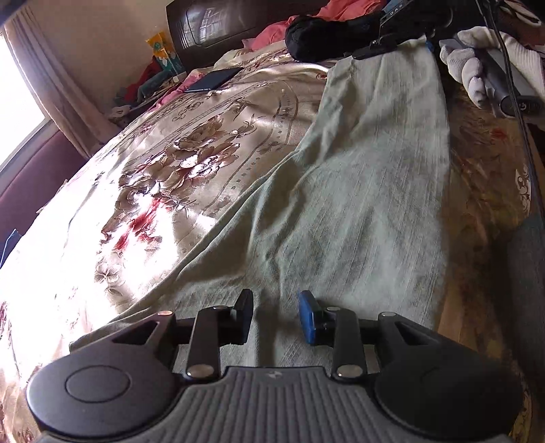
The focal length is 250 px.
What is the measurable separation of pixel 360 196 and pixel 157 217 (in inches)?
8.93

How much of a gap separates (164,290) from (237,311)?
104 mm

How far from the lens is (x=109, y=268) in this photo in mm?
248

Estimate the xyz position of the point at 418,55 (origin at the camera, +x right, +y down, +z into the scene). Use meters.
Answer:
(0.164, -0.206, 0.200)

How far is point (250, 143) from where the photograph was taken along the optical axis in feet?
1.054

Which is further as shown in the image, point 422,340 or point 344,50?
point 344,50

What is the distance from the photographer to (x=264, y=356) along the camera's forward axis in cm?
13.6

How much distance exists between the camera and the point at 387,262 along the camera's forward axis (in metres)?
0.139

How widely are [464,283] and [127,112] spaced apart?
2.019 m

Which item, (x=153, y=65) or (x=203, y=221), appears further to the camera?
(x=153, y=65)

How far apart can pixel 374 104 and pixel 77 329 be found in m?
0.395

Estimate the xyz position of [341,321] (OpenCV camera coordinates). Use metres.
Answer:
(0.025, 0.033, 0.090)

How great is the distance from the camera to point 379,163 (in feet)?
0.579

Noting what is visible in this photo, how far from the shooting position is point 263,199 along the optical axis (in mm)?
201

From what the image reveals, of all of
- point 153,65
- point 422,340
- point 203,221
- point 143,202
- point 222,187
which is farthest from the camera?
point 153,65

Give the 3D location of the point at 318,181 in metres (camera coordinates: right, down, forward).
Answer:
(0.035, -0.043, 0.195)

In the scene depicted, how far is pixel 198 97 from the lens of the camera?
0.664m

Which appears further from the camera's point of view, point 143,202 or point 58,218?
point 58,218

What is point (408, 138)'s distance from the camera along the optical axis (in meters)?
0.176

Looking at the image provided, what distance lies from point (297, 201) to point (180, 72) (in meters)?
1.719

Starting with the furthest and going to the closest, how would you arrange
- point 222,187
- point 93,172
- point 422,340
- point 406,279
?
point 93,172
point 222,187
point 406,279
point 422,340

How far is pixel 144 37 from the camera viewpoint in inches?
48.63

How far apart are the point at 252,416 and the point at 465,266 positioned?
19.0 centimetres
